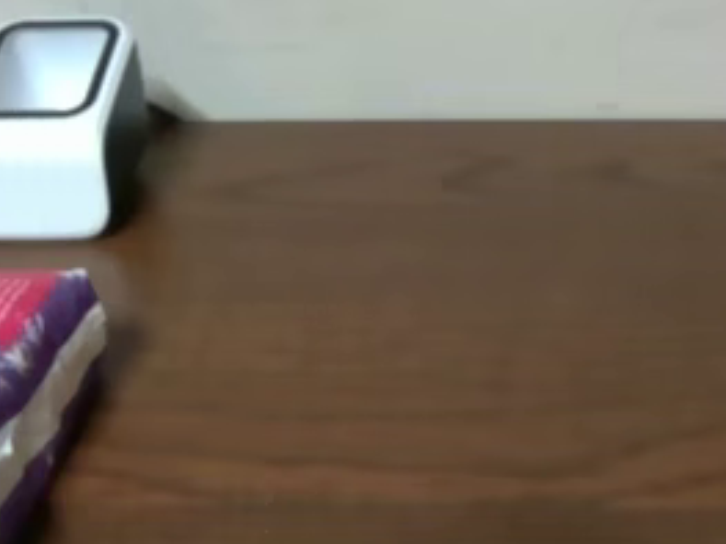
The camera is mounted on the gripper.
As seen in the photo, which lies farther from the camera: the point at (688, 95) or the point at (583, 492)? It's the point at (688, 95).
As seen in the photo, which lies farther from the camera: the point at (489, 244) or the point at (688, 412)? It's the point at (489, 244).
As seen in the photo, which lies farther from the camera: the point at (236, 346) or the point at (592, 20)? It's the point at (592, 20).
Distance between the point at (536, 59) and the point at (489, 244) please Close to 16.6 cm.
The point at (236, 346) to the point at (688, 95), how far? I'd say 35.3 cm.
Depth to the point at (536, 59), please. That's 57.1 cm.
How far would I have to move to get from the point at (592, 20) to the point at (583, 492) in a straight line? Roughly 34.1 cm in a straight line.
